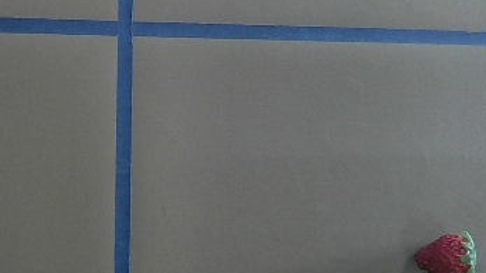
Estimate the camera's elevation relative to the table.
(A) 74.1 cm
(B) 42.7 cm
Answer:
(B) 42.7 cm
